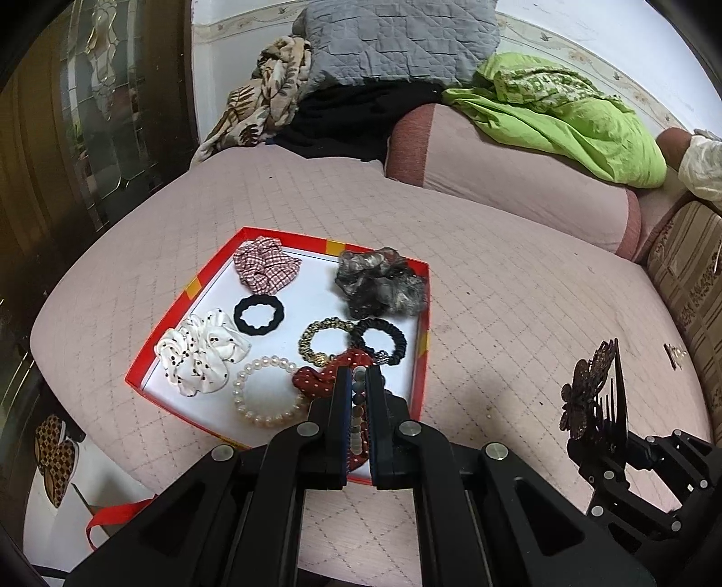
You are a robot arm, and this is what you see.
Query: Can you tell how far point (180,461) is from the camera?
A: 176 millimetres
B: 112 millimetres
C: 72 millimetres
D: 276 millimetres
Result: A: 176 millimetres
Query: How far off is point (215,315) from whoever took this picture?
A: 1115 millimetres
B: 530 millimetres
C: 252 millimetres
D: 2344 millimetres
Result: C: 252 millimetres
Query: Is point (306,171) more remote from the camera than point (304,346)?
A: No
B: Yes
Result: B: Yes
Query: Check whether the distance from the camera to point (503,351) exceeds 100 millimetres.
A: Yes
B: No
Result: A: Yes
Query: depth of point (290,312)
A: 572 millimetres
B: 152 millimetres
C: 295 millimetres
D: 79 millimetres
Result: C: 295 millimetres
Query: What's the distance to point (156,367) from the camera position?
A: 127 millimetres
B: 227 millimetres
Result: B: 227 millimetres
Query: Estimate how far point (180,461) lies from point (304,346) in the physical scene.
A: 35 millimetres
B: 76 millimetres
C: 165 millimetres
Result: C: 165 millimetres
